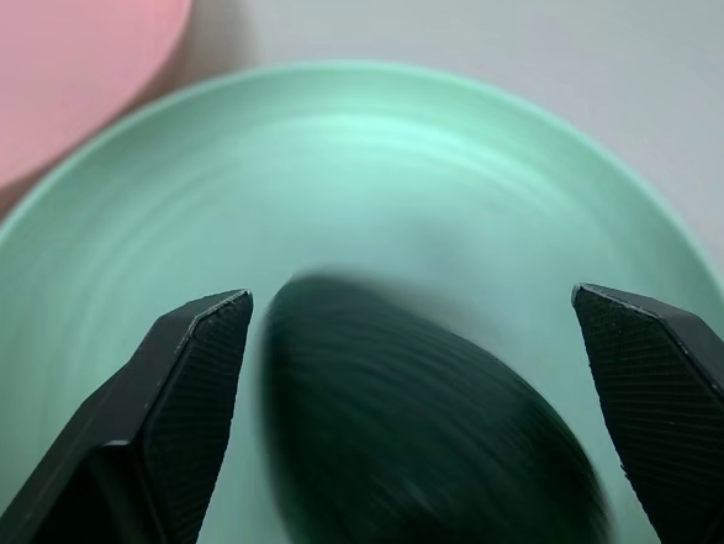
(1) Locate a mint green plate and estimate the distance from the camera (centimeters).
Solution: 384,165, 16.6 cm
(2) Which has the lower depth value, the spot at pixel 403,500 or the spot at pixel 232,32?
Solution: The spot at pixel 403,500
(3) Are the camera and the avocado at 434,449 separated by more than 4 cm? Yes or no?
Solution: Yes
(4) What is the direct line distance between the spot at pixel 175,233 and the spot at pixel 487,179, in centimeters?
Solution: 10.2 cm
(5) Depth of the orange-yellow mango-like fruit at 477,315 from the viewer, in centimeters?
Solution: No orange-yellow mango-like fruit in this image
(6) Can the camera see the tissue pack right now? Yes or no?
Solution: No
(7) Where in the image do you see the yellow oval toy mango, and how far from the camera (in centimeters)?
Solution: Not found
